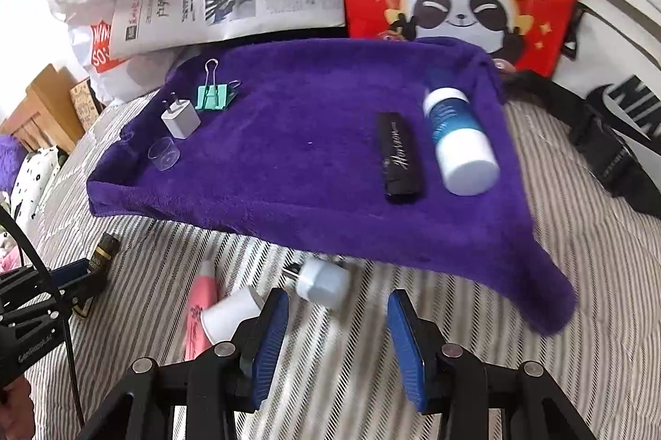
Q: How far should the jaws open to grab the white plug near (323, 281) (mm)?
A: Probably around 21 mm.
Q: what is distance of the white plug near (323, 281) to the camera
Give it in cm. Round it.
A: Around 14 cm.
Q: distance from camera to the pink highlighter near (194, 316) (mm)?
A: Looks like 141 mm.
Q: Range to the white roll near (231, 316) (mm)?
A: Approximately 123 mm.
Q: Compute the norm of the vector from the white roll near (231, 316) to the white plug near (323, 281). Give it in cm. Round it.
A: About 5 cm apart.
